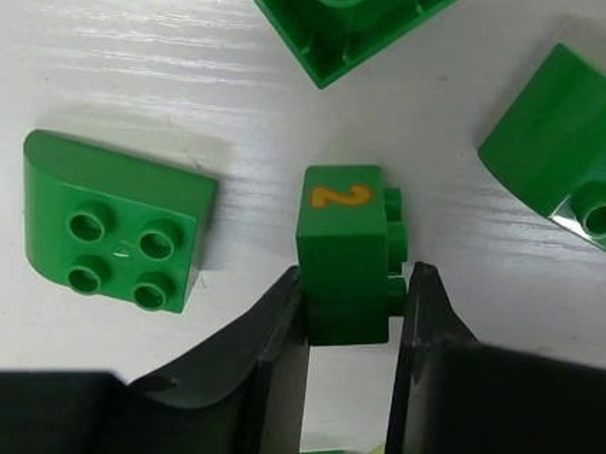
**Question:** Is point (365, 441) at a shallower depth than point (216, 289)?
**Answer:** no

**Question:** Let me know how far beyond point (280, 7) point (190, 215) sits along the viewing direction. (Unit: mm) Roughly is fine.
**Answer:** approx. 28 mm

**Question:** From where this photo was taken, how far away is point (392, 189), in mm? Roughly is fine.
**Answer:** approx. 138 mm

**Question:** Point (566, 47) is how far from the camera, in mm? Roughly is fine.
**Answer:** approx. 116 mm

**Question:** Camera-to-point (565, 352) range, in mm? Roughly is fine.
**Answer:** approx. 167 mm

